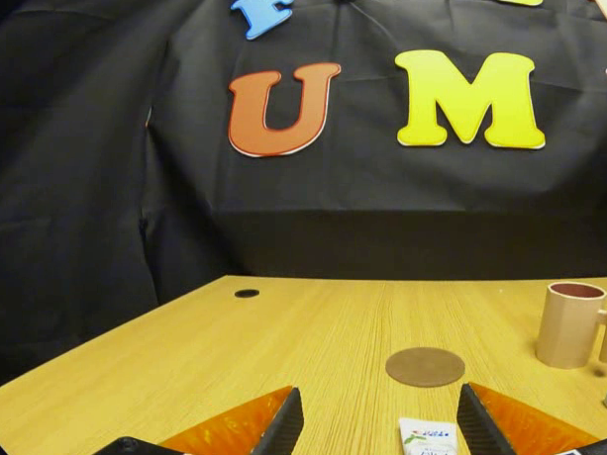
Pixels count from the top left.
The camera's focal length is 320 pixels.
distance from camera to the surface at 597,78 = 18.5 inches.
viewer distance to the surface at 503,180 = 22.7 inches.
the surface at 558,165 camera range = 21.0 inches.
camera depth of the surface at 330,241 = 27.3 inches.
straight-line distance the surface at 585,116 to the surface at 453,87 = 13.9 inches.
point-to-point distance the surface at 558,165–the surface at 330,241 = 22.4 inches.
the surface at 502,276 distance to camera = 23.2 inches.
